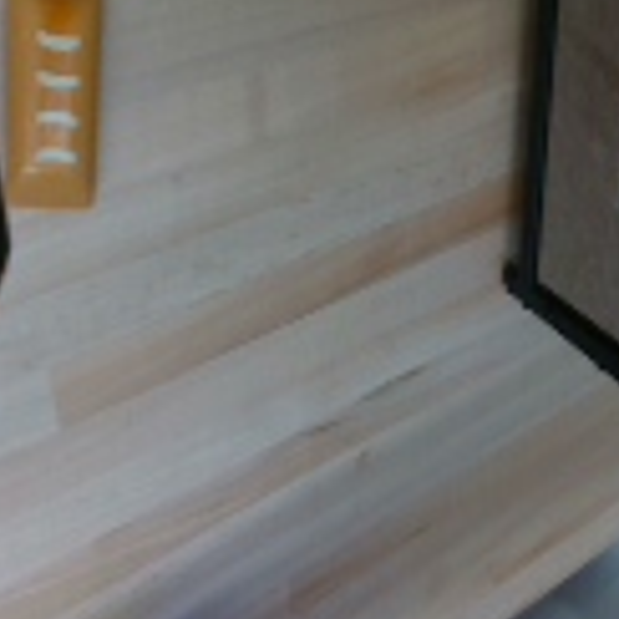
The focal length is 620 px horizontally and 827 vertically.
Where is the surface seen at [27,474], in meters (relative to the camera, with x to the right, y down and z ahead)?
(-0.188, 0.082, 0.424)

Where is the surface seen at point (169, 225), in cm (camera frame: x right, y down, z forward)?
(-9.3, -4.2, 42.0)

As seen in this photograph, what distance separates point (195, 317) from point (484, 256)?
258 mm

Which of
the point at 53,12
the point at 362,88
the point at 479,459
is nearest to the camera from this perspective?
the point at 53,12

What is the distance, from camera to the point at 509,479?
25.34 inches

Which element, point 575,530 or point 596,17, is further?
point 575,530

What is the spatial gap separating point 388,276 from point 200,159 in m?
0.17

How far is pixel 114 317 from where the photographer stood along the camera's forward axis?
42.0 centimetres

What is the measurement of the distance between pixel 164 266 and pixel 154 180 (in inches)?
1.77

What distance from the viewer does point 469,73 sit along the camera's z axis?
19.27 inches

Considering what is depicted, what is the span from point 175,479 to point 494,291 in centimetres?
30.2

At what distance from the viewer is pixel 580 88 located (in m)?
0.46

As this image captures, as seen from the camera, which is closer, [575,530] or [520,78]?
[520,78]

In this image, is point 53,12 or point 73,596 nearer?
point 53,12

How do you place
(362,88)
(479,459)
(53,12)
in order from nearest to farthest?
(53,12), (362,88), (479,459)

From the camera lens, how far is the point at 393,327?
20.69 inches

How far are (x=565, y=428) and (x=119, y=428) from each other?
0.46m

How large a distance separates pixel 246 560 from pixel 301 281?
0.18 meters

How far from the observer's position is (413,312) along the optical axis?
0.53m

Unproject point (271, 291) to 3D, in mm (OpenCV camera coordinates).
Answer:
(-28, -10, 466)

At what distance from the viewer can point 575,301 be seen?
1.653 ft

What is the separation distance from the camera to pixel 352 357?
0.52m

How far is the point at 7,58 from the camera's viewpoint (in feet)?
1.13
